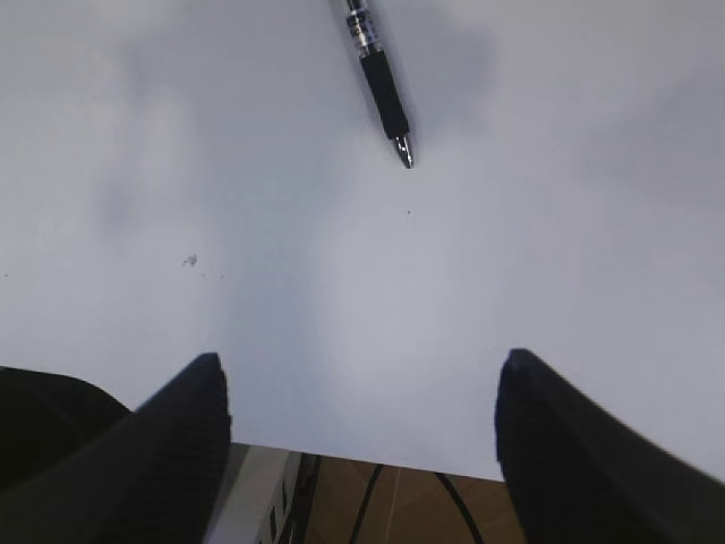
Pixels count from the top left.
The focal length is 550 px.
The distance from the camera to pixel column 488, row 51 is 25.7 cm.
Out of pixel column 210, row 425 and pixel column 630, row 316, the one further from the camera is pixel column 630, row 316.
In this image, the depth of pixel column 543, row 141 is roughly 26.6 cm.
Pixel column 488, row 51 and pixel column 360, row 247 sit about 11.0 cm from each other.
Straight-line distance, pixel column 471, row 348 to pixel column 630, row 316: 8.1 cm.
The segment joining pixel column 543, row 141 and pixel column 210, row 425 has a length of 21.5 cm.
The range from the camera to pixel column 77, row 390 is 29.5 cm.
